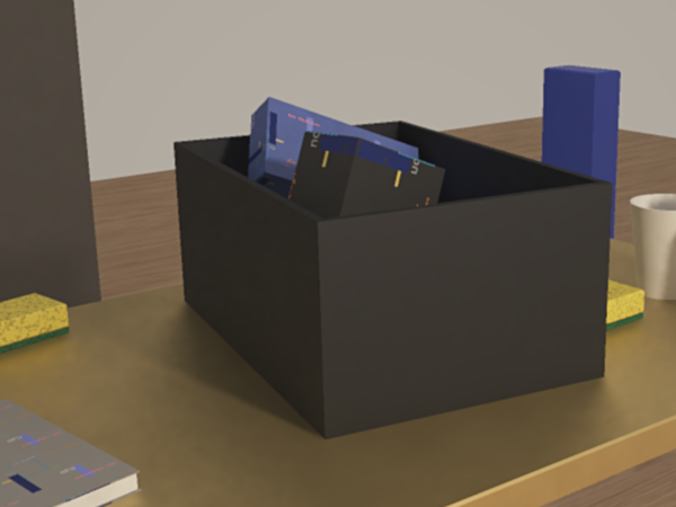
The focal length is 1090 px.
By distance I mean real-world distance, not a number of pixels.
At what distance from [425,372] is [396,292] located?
0.242ft

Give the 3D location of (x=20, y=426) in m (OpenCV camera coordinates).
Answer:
(-0.239, 0.130, 0.831)

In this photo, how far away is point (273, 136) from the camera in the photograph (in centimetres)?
105.7

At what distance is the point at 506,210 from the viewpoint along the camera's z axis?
841mm

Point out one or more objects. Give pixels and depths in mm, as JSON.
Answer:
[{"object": "box", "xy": [359, 177], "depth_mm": 908}, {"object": "sponge", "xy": [11, 325], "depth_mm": 1027}, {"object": "cup", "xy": [667, 242], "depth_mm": 1091}]

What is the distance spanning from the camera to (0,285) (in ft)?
8.525

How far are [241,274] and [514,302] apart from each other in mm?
246

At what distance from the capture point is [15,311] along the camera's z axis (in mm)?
1048

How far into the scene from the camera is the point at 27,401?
914 millimetres

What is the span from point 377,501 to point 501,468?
99mm

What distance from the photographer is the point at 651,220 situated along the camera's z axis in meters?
1.090

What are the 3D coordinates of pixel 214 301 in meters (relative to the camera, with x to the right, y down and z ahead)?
(-0.119, 0.046, 1.053)

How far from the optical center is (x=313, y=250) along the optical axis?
0.793 metres

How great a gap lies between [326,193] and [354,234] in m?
0.130

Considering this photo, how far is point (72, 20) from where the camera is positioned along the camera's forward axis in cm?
255.9
